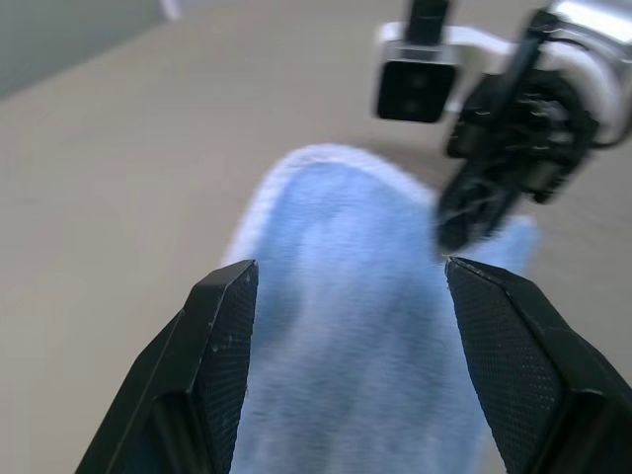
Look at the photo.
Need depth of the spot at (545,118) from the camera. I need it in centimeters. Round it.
roughly 16 cm
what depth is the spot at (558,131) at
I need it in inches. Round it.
roughly 6 in
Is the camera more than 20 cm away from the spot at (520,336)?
no
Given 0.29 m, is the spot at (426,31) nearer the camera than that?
yes
